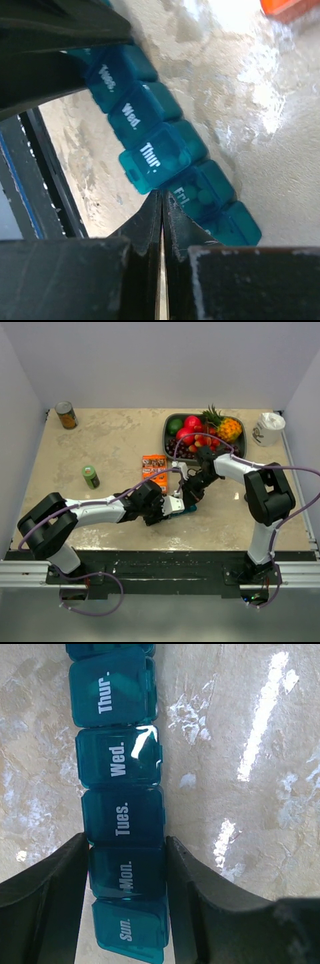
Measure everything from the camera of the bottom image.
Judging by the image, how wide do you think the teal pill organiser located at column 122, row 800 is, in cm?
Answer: about 4.0 cm
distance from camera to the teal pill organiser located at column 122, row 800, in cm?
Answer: about 13.0 cm
